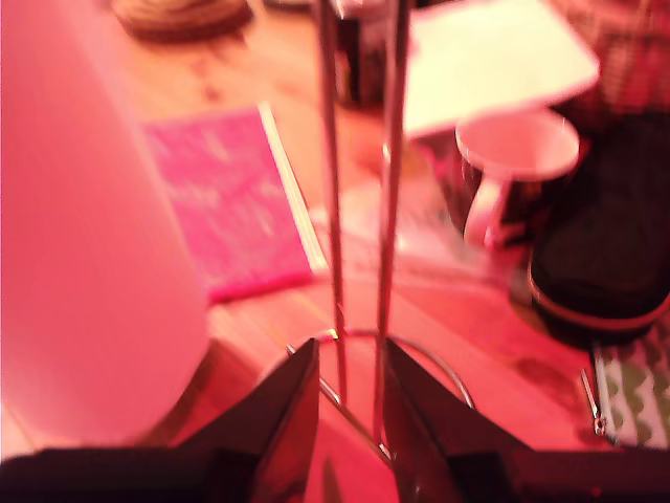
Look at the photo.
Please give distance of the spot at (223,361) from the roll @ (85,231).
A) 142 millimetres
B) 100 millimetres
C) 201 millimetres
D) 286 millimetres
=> A)
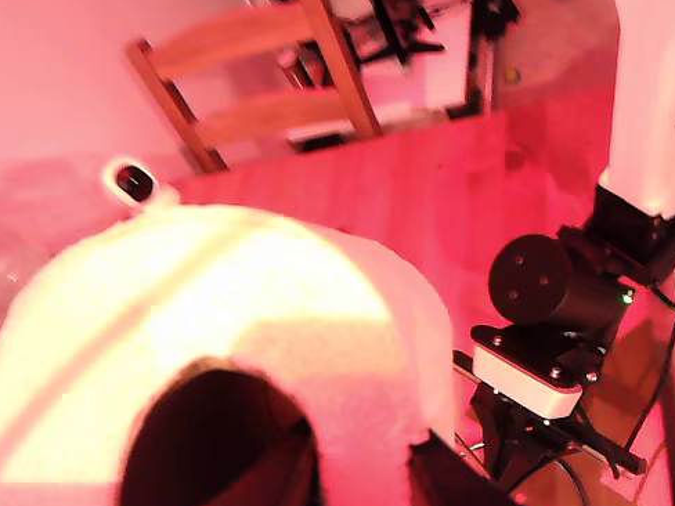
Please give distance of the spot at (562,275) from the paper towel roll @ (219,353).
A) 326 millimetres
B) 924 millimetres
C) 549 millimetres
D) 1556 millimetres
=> A)
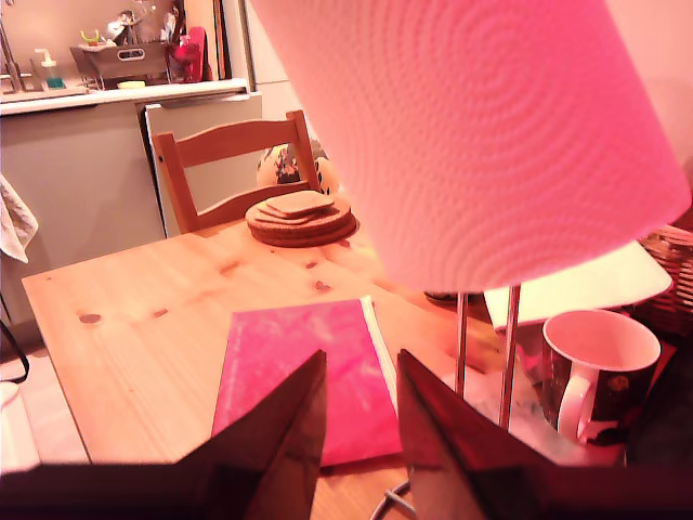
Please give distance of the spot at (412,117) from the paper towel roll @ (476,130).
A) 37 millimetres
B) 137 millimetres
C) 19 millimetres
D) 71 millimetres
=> C)
